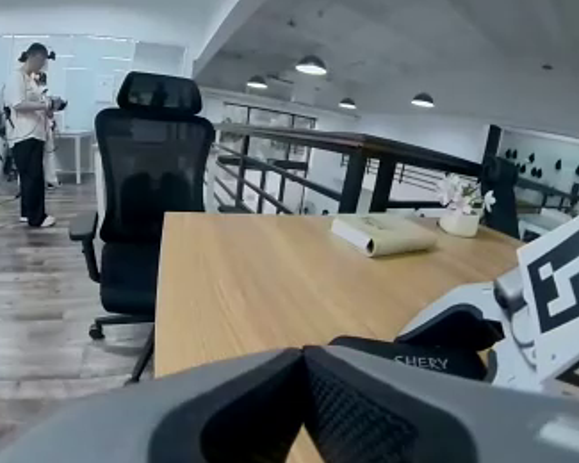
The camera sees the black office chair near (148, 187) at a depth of 1.105 metres.
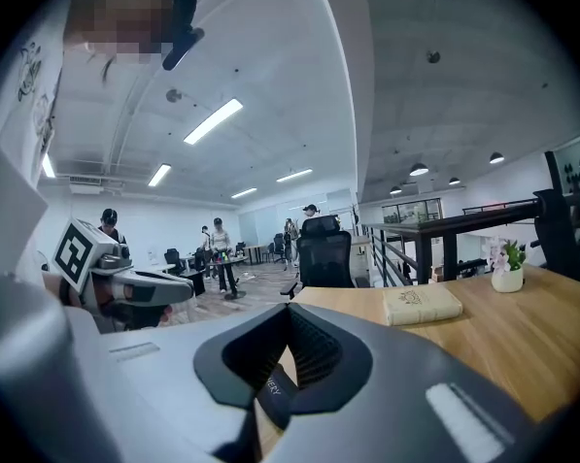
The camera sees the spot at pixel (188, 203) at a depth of 4.841 metres.
